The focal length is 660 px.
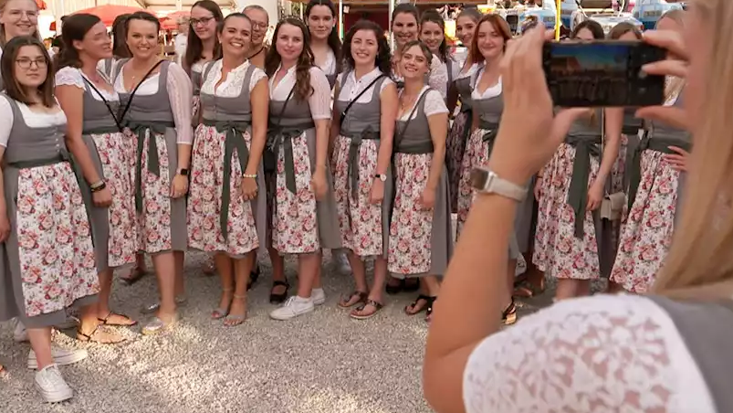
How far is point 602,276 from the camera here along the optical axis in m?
4.06

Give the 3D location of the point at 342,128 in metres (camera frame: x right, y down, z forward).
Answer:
(-0.15, -0.53, 4.40)

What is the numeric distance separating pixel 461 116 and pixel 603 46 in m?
3.92

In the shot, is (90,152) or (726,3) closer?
(726,3)

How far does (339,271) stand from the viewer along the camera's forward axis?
529cm

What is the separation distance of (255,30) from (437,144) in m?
1.70

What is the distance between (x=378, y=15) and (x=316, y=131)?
30.5 metres

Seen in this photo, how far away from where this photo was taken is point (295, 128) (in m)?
4.24

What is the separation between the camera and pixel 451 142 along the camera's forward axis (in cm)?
483

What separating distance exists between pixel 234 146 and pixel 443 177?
52.6 inches

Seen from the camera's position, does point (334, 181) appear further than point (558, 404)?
Yes

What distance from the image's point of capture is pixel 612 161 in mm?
3755

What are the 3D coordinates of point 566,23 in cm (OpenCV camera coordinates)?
(556, -509, 1777)

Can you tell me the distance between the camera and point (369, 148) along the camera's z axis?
14.0ft

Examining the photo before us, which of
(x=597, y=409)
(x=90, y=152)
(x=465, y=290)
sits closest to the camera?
(x=597, y=409)

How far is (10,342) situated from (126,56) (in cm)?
204

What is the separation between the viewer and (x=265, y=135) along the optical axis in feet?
13.5

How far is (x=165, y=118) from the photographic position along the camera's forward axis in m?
4.12

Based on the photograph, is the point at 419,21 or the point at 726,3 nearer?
the point at 726,3

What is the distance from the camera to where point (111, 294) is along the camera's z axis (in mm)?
4905

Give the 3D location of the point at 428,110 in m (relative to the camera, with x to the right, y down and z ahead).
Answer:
(0.39, -0.61, 4.11)

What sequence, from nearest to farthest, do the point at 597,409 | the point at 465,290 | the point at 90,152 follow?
the point at 597,409 < the point at 465,290 < the point at 90,152

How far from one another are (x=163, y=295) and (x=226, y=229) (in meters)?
0.58
